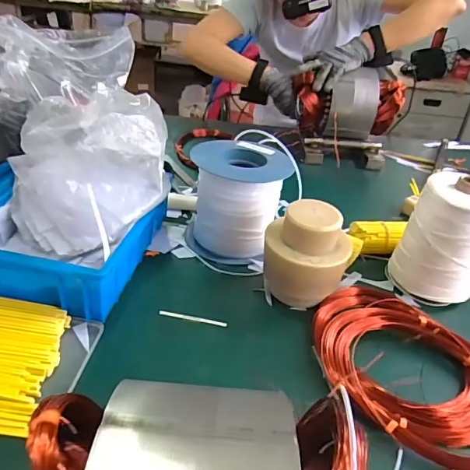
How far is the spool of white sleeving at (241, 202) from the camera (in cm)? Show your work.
Endpoints: (241, 141), (241, 264)
Actual span ≈ 18.8 cm
Span in pixels = 264 − 141 = 123 px
Focal length ≈ 440 px
Depth = focal length × actual span ÷ span in pixels = 440 × 18.8 ÷ 123 = 67.3 cm
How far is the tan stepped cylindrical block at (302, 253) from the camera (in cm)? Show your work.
Endpoints: (305, 198), (305, 309)
Actual span ≈ 14.5 cm
Span in pixels = 309 − 198 = 111 px
Depth = focal length × actual span ÷ span in pixels = 440 × 14.5 ÷ 111 = 57.5 cm
